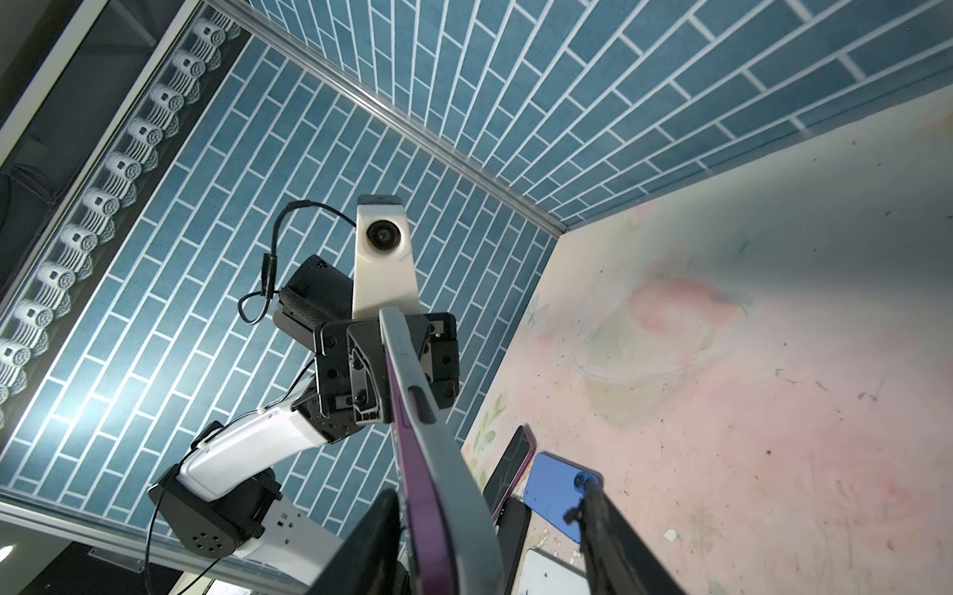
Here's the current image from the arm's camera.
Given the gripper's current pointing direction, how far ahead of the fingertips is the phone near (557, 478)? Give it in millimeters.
Roughly 248 mm.
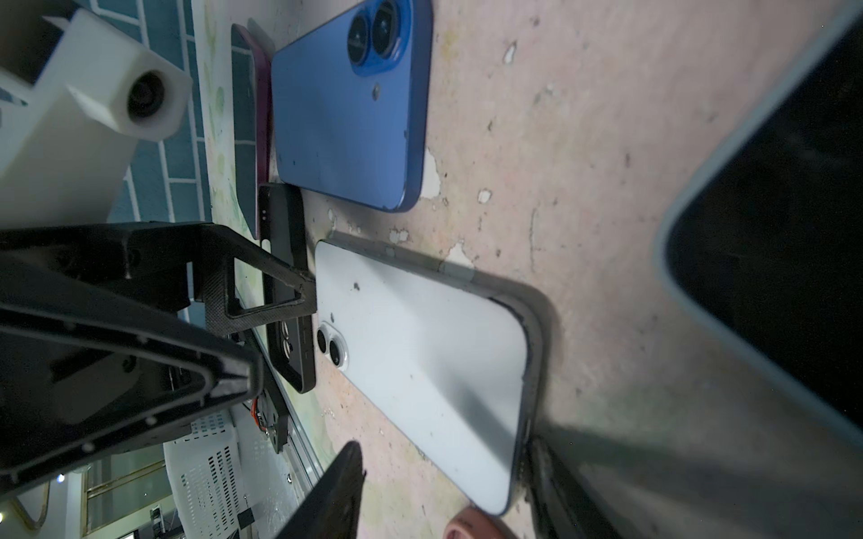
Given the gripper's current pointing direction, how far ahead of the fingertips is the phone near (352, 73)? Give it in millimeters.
Roughly 88 mm.
